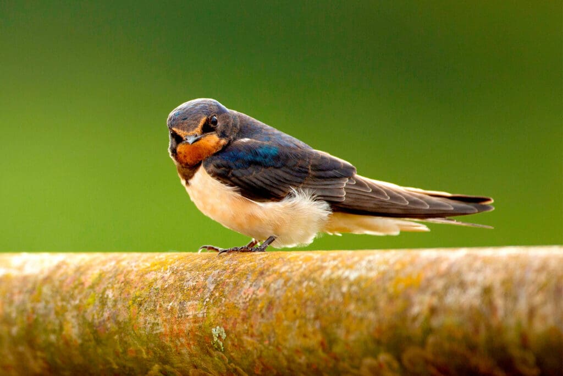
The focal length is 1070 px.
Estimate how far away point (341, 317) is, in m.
0.295
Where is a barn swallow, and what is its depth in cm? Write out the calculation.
Pixel: (290, 184)
Endpoints: (169, 150), (479, 225)
Span in the image = sqrt((479 - 169)^2 + (225 - 150)^2) = 319 px
Physical span ≈ 13.6 cm
Distance = focal length * physical span / span in the image = 1070 * 13.6 / 319 = 45.6 cm
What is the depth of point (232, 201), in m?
0.446
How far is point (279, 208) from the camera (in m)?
0.446
